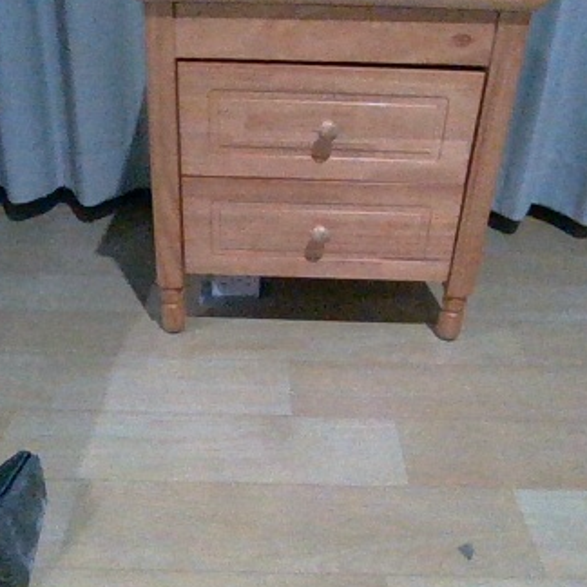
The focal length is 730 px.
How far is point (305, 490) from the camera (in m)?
0.811
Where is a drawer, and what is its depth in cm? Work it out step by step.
Pixel: (366, 124)
Edges: (180, 117), (473, 128)
Span in the image = √((473 − 180)² + (128 − 117)²) = 293 px
Real span ≈ 36.1 cm
Depth = focal length × real span / span in the image = 730 × 36.1 / 293 = 89.9 cm
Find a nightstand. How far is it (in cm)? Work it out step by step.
Pixel: (330, 87)
Edges: (151, 137), (503, 149)
Span in the image = √((503 − 151)² + (149 − 137)²) = 352 px
Real span ≈ 43.6 cm
Depth = focal length × real span / span in the image = 730 × 43.6 / 352 = 90.4 cm
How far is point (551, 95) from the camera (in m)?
1.199
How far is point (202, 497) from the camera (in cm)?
79.6
